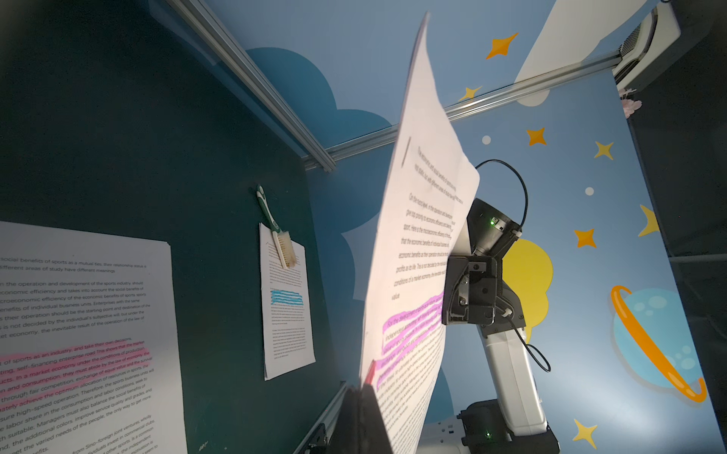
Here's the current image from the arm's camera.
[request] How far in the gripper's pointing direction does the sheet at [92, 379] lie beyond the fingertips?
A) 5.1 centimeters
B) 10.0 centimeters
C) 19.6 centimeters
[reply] B)
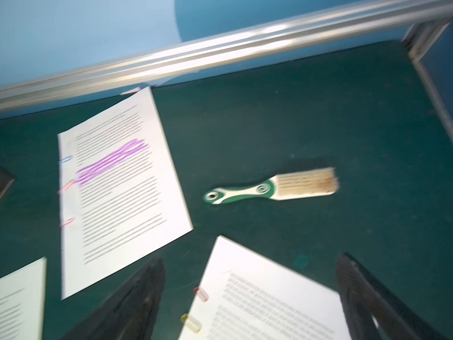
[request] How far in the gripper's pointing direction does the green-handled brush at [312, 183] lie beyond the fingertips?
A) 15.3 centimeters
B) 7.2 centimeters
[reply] A)
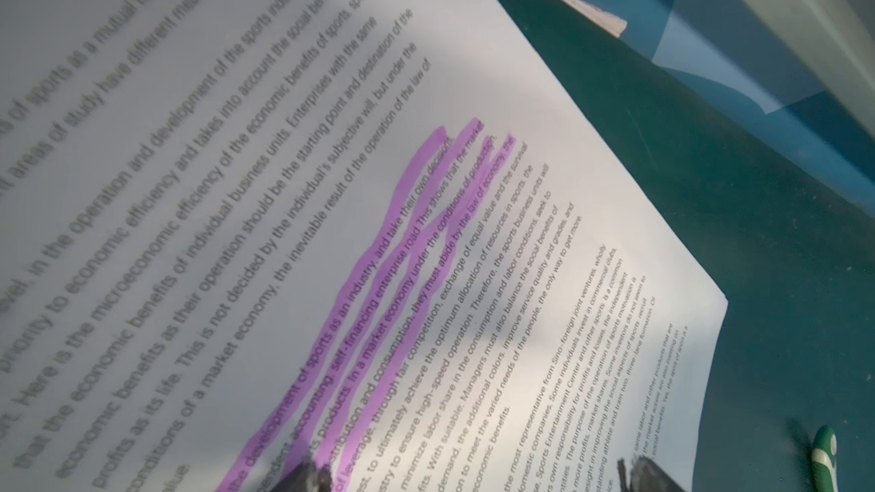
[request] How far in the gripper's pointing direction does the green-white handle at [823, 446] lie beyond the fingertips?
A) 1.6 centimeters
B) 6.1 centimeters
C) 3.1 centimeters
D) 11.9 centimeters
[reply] D)
